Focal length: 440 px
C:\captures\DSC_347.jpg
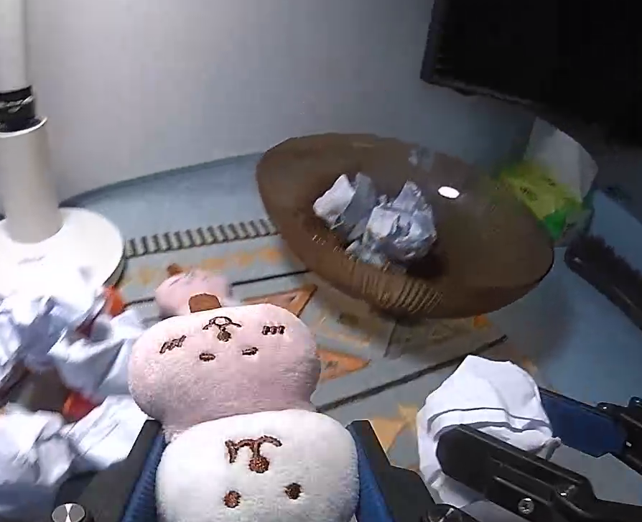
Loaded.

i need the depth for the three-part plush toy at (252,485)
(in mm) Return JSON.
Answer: {"value_mm": 85}
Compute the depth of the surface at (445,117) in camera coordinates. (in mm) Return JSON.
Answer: {"value_mm": 586}
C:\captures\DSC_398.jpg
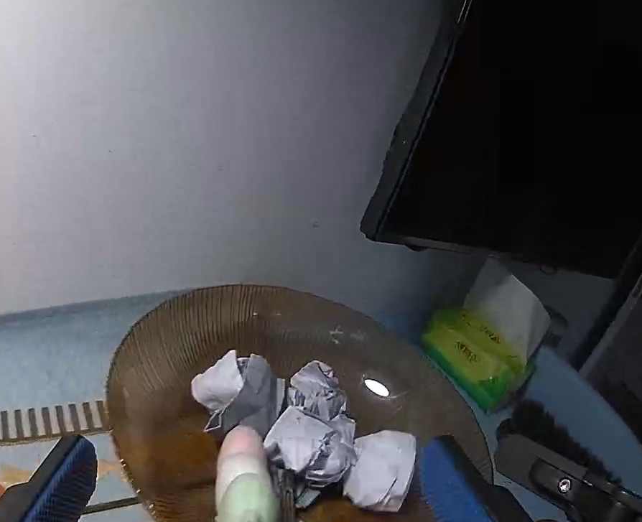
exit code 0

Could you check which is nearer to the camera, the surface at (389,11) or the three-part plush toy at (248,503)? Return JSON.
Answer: {"value": "three-part plush toy at (248,503)"}
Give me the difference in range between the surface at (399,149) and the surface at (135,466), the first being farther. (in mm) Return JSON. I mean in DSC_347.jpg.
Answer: {"value_mm": 401}
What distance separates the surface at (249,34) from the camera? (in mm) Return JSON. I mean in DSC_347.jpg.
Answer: {"value_mm": 401}
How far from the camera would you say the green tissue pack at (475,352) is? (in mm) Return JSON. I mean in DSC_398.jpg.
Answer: {"value_mm": 496}
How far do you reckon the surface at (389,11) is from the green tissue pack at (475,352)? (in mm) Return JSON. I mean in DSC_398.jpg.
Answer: {"value_mm": 378}
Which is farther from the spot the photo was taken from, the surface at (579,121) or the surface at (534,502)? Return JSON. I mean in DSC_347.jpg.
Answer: {"value": "surface at (579,121)"}
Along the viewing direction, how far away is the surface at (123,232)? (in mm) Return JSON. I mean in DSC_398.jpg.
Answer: {"value_mm": 320}
